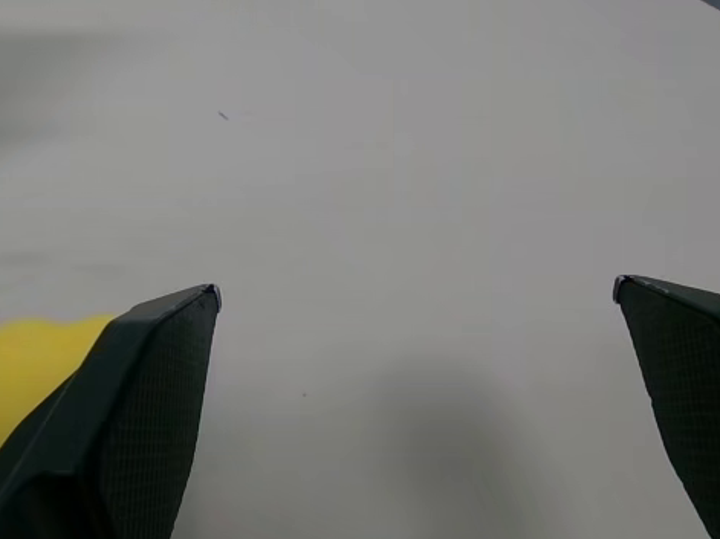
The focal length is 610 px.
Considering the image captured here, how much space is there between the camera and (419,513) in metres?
0.13

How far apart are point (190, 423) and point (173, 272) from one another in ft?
0.32

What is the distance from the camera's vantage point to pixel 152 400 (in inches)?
2.91

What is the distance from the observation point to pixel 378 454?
136mm

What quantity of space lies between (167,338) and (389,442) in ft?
0.24

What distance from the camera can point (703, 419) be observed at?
8.1 centimetres

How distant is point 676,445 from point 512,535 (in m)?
0.05

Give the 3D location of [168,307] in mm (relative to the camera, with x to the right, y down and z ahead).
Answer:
(-26, 5, 83)

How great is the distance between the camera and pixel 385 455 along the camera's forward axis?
13.6 cm

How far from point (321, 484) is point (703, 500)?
0.07m

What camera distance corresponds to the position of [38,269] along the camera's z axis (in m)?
0.18

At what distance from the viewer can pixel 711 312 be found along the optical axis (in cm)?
7.7

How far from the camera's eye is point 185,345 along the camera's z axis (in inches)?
3.42

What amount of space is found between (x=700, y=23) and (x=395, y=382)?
353mm

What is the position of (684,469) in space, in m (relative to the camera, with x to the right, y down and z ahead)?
(0.046, 0.028, 0.085)

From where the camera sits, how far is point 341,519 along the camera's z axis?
0.13m

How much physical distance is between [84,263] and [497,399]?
0.13 m

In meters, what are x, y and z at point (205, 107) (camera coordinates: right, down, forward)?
(-0.067, -0.071, 0.260)
